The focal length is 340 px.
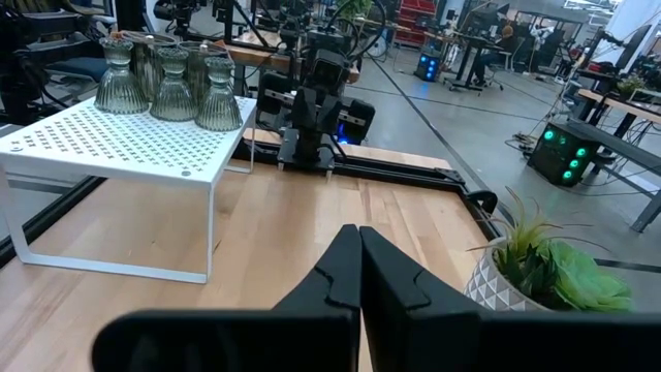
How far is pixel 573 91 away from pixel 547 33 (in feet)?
6.497

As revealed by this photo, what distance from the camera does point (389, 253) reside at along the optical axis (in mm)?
83

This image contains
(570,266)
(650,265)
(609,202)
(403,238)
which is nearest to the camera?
(570,266)

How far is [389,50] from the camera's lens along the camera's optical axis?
6.194m

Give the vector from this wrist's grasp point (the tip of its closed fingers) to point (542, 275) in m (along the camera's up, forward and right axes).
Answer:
(-0.071, 0.220, 0.201)

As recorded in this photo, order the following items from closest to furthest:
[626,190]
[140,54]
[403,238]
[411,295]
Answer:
[411,295] → [140,54] → [403,238] → [626,190]

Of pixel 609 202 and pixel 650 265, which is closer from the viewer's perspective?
pixel 650 265

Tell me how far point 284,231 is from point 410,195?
314mm

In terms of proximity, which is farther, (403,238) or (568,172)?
(568,172)

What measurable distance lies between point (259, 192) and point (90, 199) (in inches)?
10.69

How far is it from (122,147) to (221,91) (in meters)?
0.152

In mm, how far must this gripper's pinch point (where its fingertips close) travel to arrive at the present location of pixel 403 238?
505

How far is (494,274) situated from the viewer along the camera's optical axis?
0.360 meters

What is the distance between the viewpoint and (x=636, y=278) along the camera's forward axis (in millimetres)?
2101

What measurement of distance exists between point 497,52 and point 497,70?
14.07 inches

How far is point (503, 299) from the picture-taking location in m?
0.347

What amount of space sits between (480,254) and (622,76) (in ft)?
12.708

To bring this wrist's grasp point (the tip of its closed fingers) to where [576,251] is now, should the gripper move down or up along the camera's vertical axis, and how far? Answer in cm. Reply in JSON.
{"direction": "down", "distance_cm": 5.2}

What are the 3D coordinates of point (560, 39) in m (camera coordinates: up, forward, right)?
(2.141, 4.899, 3.414)

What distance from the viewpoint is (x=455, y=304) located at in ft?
0.197

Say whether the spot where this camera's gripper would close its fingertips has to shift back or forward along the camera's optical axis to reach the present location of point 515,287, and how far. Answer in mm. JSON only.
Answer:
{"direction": "forward", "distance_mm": 237}

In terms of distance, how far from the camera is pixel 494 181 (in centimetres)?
300.8

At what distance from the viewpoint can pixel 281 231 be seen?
0.547m

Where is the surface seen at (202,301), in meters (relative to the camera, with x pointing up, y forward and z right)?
(-0.141, 0.406, -0.153)

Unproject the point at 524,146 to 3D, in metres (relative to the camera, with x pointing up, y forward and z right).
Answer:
(0.448, 3.855, 2.258)

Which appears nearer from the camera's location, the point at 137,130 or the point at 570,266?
the point at 570,266

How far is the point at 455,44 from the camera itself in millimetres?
5522
